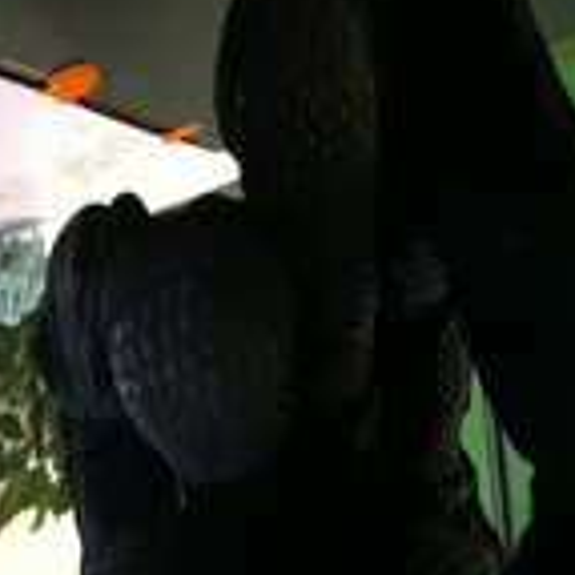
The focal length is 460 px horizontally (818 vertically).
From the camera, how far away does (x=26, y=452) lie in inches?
111.37

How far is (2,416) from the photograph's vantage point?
2760mm

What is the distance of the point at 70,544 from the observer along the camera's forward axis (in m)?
3.209

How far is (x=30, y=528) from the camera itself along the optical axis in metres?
2.940
